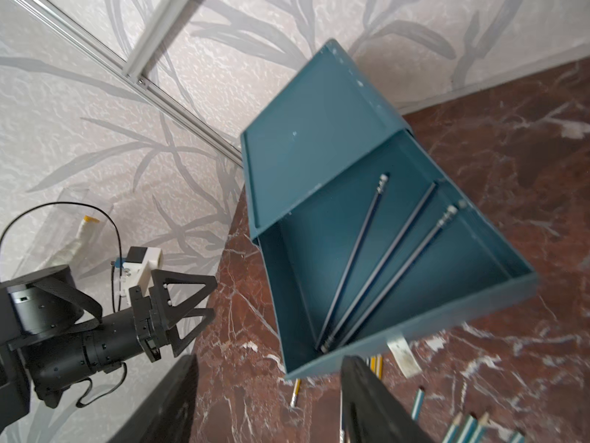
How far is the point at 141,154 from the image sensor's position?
61.8 centimetres

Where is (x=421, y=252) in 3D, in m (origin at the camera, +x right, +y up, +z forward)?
(0.114, -0.027, 0.243)

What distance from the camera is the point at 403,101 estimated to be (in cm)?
52.2

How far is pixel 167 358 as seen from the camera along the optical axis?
65.4cm

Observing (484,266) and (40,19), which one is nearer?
(484,266)

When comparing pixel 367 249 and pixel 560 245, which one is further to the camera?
pixel 560 245

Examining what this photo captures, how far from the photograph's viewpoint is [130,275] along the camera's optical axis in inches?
12.85

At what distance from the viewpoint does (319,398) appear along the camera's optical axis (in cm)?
39.8

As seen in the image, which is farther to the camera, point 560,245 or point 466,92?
point 466,92

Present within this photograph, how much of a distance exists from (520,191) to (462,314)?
0.254m

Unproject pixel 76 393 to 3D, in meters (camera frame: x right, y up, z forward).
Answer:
(-0.491, -0.360, 0.504)

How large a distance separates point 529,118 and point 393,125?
284 mm

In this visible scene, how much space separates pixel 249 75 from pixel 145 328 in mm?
503

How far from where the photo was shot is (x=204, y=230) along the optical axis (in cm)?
75.0

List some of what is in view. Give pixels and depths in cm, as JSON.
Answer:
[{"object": "open teal drawer", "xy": [439, 318], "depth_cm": 17.6}]

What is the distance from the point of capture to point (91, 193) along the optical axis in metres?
0.534

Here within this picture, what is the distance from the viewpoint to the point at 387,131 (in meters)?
0.223

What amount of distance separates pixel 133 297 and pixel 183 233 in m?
0.444
